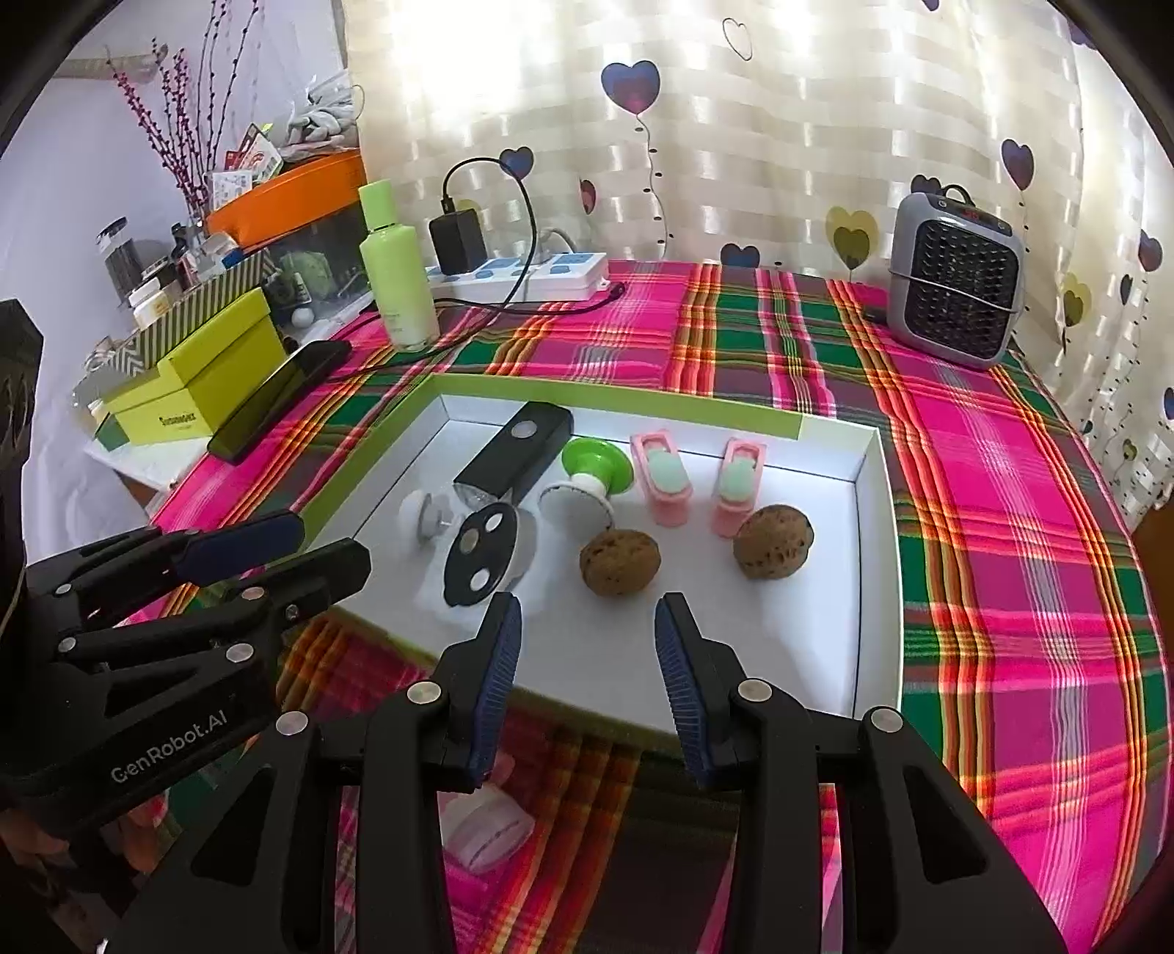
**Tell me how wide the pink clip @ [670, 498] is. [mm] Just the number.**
20

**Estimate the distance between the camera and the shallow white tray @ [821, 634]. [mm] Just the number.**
148

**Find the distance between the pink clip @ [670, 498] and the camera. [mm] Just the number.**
179

